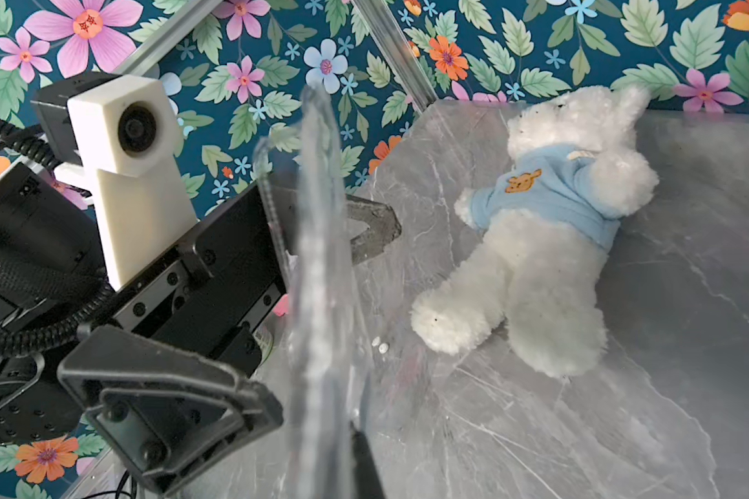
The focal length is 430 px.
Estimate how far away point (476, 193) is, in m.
0.506
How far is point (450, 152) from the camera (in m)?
0.698
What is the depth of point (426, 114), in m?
0.813
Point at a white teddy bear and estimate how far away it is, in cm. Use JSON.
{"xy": [578, 180], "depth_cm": 38.7}
